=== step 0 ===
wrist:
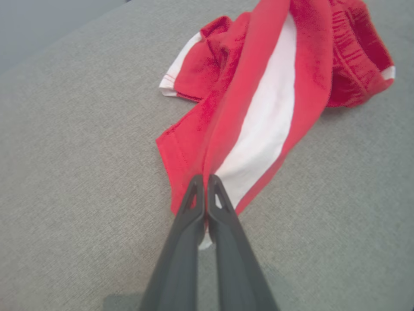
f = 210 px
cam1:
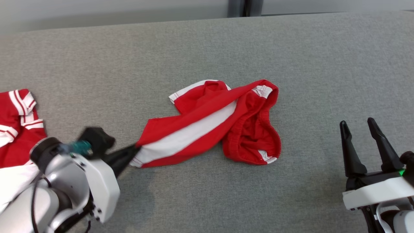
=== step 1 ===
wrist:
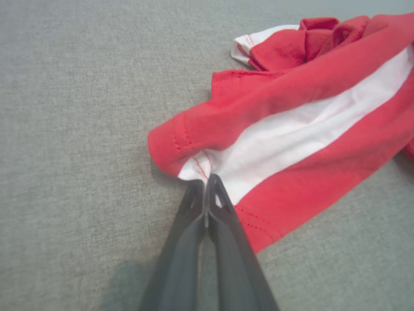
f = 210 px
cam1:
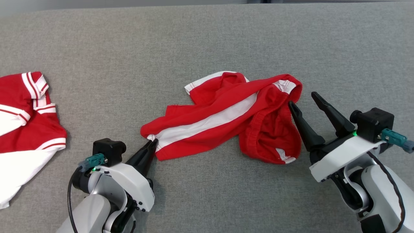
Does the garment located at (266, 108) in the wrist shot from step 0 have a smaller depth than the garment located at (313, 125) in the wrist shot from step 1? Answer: No
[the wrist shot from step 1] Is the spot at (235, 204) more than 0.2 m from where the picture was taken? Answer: No
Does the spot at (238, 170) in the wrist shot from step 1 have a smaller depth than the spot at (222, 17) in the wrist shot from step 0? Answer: Yes
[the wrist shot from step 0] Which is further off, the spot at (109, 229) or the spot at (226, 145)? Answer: The spot at (109, 229)
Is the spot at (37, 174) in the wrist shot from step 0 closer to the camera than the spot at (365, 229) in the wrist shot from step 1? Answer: No
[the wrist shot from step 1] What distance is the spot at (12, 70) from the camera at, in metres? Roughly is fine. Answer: 0.12 m
